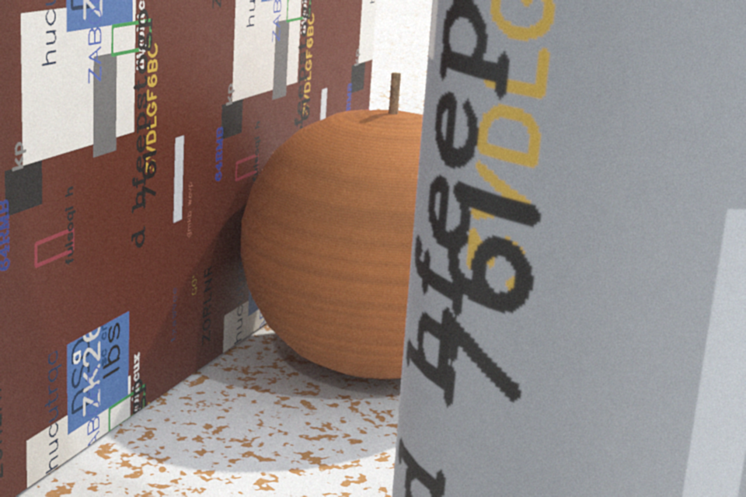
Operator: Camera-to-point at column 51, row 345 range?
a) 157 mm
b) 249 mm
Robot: b
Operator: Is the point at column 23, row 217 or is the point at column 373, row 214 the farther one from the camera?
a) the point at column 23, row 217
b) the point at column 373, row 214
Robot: b
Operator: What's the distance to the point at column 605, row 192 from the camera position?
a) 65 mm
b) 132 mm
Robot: b
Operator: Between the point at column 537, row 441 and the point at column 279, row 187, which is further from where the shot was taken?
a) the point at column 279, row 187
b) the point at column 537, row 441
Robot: a
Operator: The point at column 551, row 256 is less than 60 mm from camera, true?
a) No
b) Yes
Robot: a
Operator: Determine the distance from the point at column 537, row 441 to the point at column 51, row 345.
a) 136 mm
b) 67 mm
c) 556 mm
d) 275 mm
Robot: a
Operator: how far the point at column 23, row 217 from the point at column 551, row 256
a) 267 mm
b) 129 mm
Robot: b
